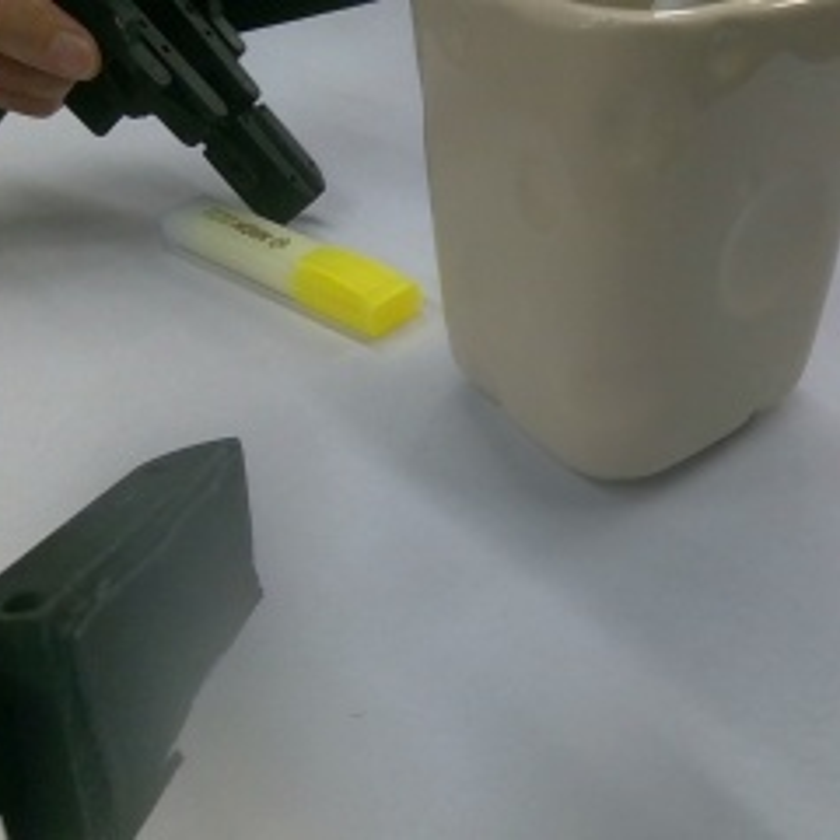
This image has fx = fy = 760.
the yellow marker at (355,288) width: 2.1 centimetres
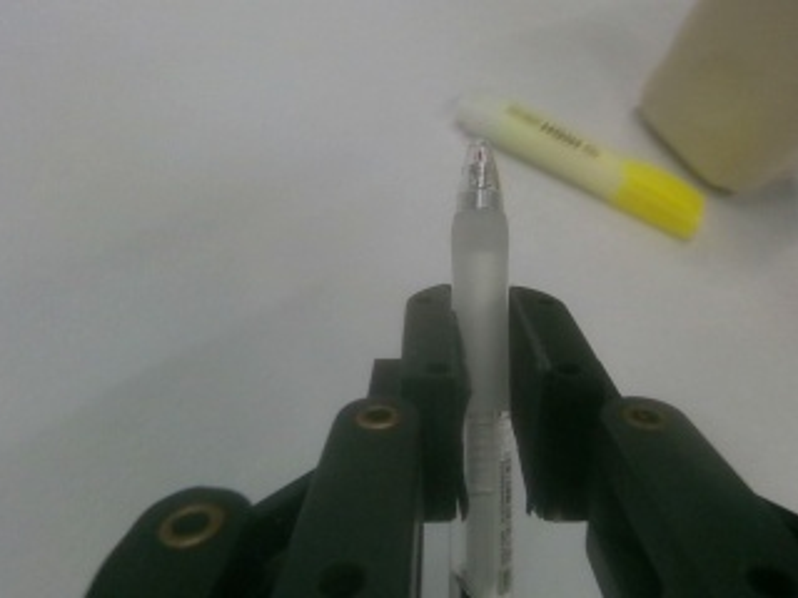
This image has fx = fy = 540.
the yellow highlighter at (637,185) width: 2.0 centimetres
